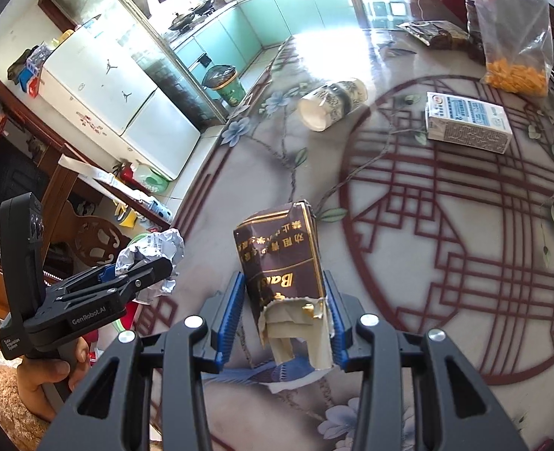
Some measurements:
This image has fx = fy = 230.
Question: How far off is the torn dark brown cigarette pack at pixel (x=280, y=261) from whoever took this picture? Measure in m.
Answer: Around 0.104 m.

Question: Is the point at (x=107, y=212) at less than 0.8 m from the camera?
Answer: No.

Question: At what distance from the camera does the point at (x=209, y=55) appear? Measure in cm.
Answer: Around 165.7 cm.

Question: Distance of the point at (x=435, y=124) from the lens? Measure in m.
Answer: Around 0.197 m.

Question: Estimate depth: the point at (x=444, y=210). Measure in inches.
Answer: Around 7.4 in.

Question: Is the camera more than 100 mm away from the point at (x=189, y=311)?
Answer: Yes.

